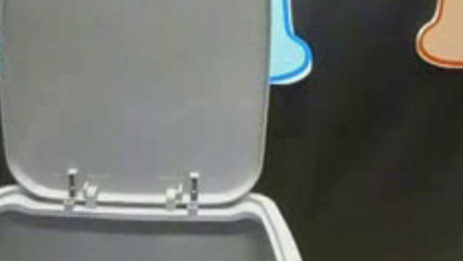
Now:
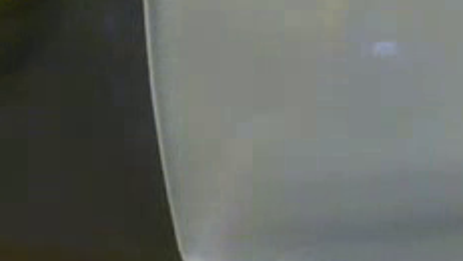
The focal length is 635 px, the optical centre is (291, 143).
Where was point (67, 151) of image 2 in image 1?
out of view
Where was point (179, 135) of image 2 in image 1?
[10, 86]
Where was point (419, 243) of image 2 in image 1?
[152, 156]
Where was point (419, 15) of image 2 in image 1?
[153, 16]
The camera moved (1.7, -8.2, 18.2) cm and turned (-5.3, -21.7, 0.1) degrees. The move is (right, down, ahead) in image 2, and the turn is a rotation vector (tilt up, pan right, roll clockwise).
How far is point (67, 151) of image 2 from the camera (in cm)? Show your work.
In image 1: out of view, so can't triangulate
Depth by eye ≈ 56.2 cm
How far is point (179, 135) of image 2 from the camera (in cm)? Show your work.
In image 1: (10, 86)
Lens distortion: too large to triangulate
Depth by eye ≈ 27.2 cm
